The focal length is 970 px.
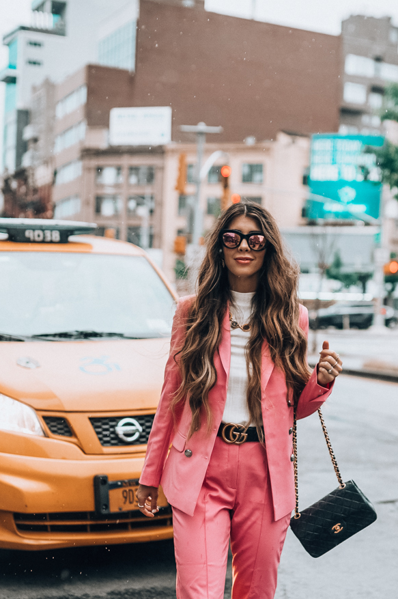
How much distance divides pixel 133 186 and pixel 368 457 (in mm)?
72205

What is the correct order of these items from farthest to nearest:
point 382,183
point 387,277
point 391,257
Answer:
point 387,277 > point 391,257 > point 382,183

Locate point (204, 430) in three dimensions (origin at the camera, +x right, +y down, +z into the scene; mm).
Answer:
(16, 394, 2889)

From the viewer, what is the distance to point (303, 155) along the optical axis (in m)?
73.7

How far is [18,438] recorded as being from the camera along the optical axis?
4710 millimetres

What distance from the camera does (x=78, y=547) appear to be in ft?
16.4

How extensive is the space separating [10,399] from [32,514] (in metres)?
0.58

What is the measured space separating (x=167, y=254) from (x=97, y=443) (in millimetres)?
71051

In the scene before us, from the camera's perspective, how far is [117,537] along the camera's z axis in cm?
474

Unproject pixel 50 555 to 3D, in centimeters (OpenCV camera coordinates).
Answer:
(-83, 143, 536)

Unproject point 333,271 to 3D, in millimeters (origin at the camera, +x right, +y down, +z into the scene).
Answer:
(8974, -1867, 64359)

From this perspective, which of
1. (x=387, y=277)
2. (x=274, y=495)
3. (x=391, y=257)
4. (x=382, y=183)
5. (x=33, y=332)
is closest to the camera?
(x=274, y=495)

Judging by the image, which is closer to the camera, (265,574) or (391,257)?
(265,574)

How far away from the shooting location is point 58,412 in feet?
15.7

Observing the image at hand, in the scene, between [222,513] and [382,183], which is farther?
[382,183]

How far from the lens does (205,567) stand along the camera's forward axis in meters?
2.81

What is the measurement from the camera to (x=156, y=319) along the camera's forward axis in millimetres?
6023

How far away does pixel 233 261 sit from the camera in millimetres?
3024

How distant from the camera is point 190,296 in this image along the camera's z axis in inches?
122

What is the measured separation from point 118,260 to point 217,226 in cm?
338

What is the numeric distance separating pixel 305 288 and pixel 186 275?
6087cm

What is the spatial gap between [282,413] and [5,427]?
2.19 meters
